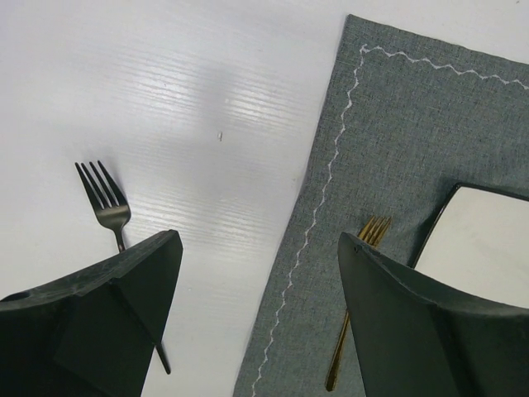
[INFO] tool tip to the dark metal fork at 111,207 (centimeters): 16.3
[INFO] the placemat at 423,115 lateral side relative to the gripper: right
[INFO] measured fingertip distance to the gold fork at 377,227 (centimeters): 18.5
